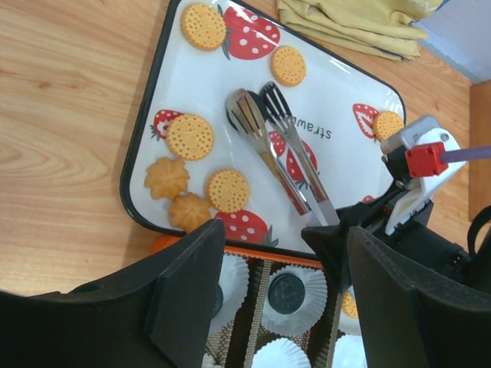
Operator: Rotate the picture 90 degrees clockwise: which edge, bottom or top, is the golden cookie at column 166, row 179 now closer to?
Robot: top
Operator: Would lifting the golden cookie straight up in the picture leave it on the left side of the image?
Robot: yes
